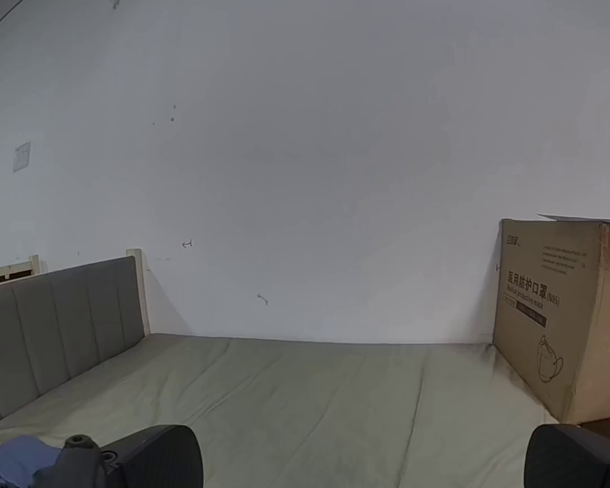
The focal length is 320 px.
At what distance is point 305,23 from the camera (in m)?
1.147

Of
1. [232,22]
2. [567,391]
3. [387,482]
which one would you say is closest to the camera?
[387,482]

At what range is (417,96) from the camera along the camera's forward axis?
1077 mm

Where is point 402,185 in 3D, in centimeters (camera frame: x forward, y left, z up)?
(111.8, -34.8, 21.7)

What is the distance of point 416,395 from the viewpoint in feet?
2.459

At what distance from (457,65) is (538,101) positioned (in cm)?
35.6

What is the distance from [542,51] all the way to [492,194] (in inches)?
27.55

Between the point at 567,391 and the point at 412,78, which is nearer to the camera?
the point at 567,391

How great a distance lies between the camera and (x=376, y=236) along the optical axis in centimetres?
115.1

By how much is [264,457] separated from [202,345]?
722 millimetres

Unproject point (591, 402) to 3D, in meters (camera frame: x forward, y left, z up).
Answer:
(0.474, -0.664, -0.360)

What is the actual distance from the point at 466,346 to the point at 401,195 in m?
0.622

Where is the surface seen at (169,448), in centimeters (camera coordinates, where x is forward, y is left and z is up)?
(7.5, 4.2, -5.6)

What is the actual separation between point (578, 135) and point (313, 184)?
110.2 centimetres

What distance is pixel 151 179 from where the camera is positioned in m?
1.330

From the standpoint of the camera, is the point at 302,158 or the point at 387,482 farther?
the point at 302,158

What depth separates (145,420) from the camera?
2.154ft

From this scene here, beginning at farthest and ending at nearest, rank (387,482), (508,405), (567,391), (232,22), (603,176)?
(232,22) > (603,176) > (508,405) > (567,391) > (387,482)

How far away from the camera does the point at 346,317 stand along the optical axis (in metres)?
1.190

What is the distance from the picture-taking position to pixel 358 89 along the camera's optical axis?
3.690 feet

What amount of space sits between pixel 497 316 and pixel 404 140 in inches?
29.60

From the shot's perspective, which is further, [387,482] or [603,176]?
[603,176]

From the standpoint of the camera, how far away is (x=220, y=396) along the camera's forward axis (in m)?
0.792
